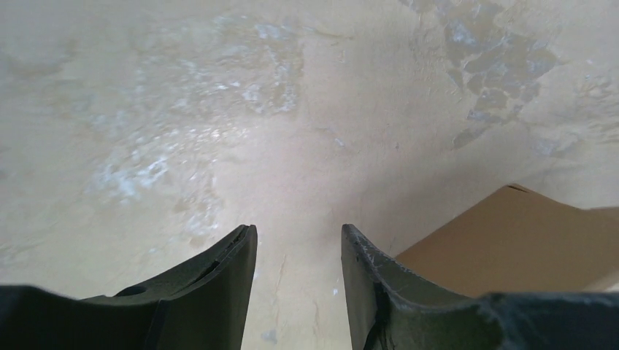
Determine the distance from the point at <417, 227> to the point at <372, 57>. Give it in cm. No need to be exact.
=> Around 16 centimeters.
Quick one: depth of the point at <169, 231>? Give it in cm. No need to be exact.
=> Close to 30 centimeters.
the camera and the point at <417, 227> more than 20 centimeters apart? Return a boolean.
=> true
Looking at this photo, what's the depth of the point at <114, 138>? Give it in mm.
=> Roughly 275 millimeters.
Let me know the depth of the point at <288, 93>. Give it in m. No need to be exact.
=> It's 0.27 meters away.
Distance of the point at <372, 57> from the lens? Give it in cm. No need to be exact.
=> Maybe 27 centimeters.
